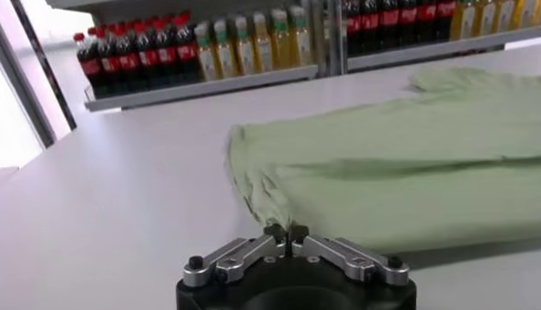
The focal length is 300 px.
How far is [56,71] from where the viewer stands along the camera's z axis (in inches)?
66.48

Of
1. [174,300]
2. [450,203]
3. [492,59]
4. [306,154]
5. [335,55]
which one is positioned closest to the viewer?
[174,300]

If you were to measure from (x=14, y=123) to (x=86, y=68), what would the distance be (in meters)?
1.166

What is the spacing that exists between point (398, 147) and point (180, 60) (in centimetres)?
95.8

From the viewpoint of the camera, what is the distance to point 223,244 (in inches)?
10.69

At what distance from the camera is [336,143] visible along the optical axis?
0.392m

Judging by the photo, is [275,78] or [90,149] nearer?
[90,149]

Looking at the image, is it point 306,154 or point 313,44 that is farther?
point 313,44

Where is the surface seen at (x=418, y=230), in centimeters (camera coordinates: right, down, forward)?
(12.3, 6.3, 24.9)

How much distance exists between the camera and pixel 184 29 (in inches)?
42.03

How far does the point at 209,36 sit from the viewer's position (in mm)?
1099

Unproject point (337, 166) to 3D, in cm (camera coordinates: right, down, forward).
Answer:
(7.2, 1.3, 32.5)

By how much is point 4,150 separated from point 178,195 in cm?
221.9

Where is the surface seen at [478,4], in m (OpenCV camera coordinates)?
(0.764, -0.554, 1.106)

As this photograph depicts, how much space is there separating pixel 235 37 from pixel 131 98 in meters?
0.453

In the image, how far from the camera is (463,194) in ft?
0.864

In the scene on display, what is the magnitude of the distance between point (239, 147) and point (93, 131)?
35.5cm

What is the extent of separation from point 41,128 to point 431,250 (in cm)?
222.4

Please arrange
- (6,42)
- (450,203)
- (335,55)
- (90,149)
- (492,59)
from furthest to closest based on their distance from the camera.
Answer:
(6,42) > (335,55) > (492,59) > (90,149) > (450,203)

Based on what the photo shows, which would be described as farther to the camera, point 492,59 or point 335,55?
point 335,55

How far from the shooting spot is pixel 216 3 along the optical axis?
131.9 cm

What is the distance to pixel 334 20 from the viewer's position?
38.51 inches

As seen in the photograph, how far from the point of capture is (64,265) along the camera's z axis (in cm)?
27.3
